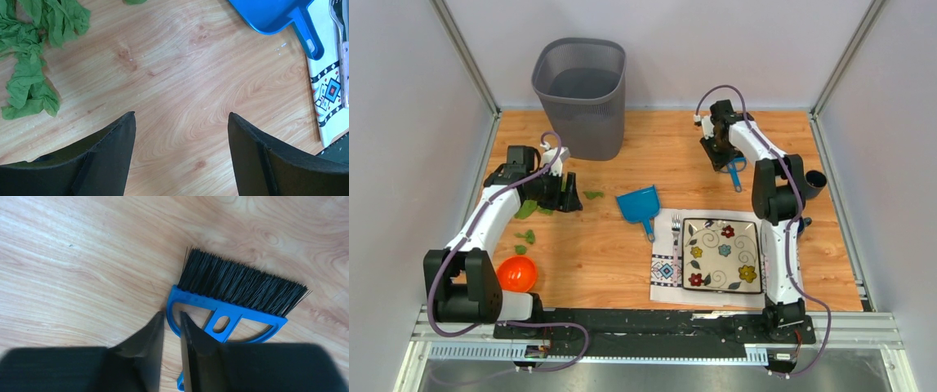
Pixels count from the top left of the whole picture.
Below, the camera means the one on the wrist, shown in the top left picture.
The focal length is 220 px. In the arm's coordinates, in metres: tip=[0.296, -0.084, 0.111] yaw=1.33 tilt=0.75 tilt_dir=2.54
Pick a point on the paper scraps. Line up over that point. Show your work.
Paper scraps: at (20, 34)
Spot straight below the gripper: (152, 89)
Error right in the image ≈ -0.113 m
Error up in the image ≈ 0.056 m
Image right, in the arm's axes = (cos(yaw), sin(yaw)) = (cos(1.33), sin(1.33)) = (0.238, 0.971)
Image up, in the arm's axes = (-sin(yaw), cos(yaw)) = (-0.971, 0.238)
Move = error right × image right + error up × image up = -0.113 × (0.238, 0.971) + 0.056 × (-0.971, 0.238) = (-0.081, -0.096) m
Target = tip + move = (0.296, -0.084) + (-0.081, -0.096) = (0.215, -0.180) m
Length of the move = √((-0.081)² + (-0.096)²) = 0.126 m
Already lined up (within 0.02 m)? 0.126 ≥ 0.02, so no
